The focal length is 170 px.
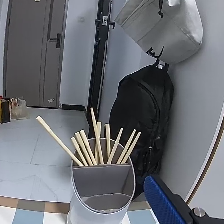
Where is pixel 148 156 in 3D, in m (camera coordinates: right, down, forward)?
(0.112, 0.127, 0.502)

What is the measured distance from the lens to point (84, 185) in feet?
0.93

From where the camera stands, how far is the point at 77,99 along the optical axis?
2557mm

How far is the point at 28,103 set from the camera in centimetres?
239.5

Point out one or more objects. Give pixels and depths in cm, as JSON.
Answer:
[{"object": "holder", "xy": [98, 220], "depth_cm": 24.0}, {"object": "grey door", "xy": [36, 45], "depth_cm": 216.6}, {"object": "light grey bag", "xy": [163, 16], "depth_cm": 37.7}, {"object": "black backpack", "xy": [143, 115], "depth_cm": 47.5}]

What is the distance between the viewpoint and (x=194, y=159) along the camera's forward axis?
0.42 meters

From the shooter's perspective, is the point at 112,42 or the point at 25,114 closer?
the point at 112,42

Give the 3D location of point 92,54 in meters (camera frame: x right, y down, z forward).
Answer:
(-0.250, -0.818, 2.398)

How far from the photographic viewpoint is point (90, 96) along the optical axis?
239.4 cm

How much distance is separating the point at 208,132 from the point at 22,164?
3.783 ft

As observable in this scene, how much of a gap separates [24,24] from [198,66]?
241.4cm

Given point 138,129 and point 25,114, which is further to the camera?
point 25,114

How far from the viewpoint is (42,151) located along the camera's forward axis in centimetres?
130.9

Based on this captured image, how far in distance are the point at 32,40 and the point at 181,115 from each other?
2314 millimetres

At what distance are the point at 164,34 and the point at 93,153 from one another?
13.35 inches

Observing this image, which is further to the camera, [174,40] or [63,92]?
[63,92]

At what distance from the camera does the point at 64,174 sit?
3.584ft

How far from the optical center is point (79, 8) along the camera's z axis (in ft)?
7.04
